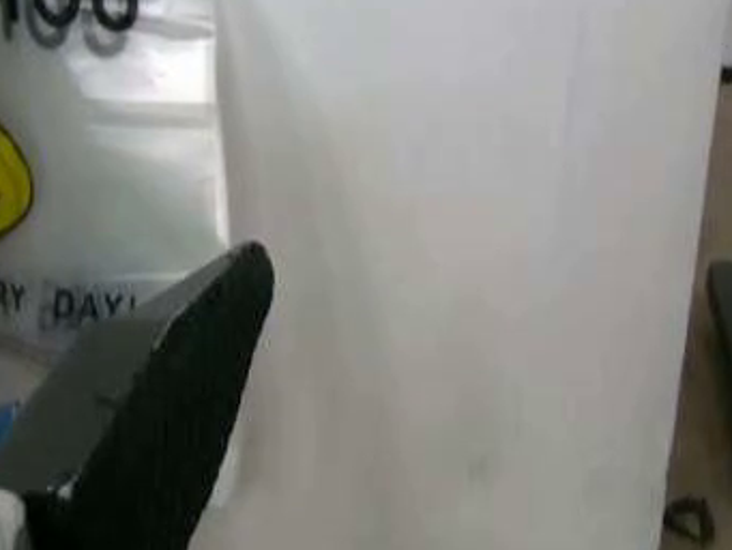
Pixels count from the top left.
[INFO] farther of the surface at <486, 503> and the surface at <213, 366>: the surface at <486, 503>
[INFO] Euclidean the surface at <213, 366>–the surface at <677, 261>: 512 mm
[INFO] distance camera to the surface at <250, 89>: 480 mm
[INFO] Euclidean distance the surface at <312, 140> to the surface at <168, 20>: 112 mm
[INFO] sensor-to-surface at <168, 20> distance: 421 mm
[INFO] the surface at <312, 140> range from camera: 493 mm
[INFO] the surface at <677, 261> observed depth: 537 mm
